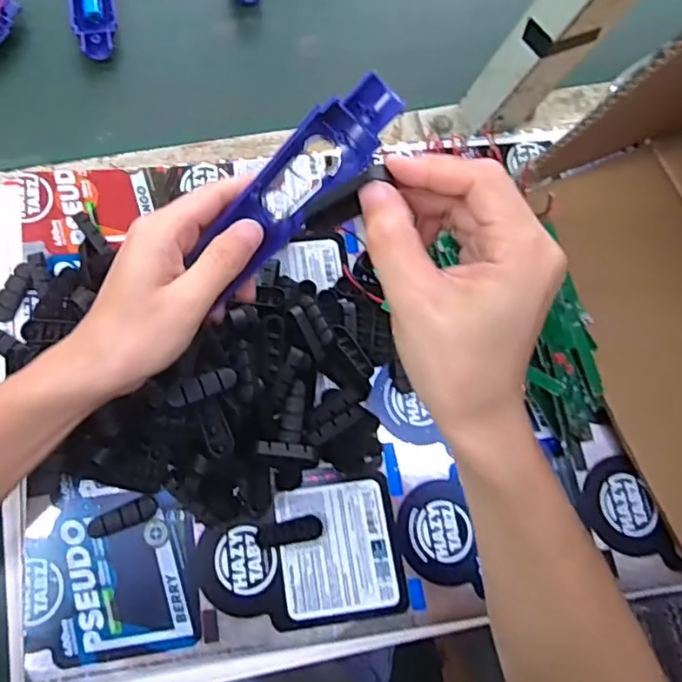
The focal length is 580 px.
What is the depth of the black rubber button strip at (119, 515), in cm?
40.9
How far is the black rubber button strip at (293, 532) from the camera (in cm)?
41.2
